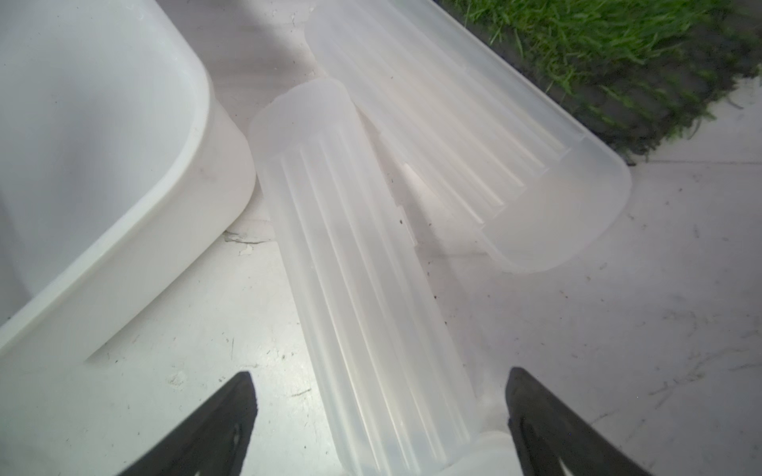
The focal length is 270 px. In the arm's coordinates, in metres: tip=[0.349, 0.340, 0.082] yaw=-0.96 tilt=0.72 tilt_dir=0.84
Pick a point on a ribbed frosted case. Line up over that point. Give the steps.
Ribbed frosted case: pixel (393, 380)
Spot straight below the gripper: (398, 353)
Offset right in the image ~ -0.004 m
Offset up in the image ~ -0.014 m
Image right, in the arm's axes = (cos(yaw), sin(yaw)) = (cos(-0.96), sin(-0.96)) = (0.574, -0.819)
Image up, in the arm's axes = (-sin(yaw), cos(yaw)) = (0.819, 0.574)
Move = offset right * image right + offset up * image up = -0.004 * (0.574, -0.819) + (-0.014) * (0.819, 0.574) = (-0.014, -0.005) m
Goal = tip + move = (0.349, 0.340) + (-0.014, -0.005) = (0.335, 0.335) m
Length of the move = sqrt((-0.014)**2 + (-0.005)**2) = 0.015 m
Lined up before moving (within 0.02 m)? 0.015 < 0.02, so yes
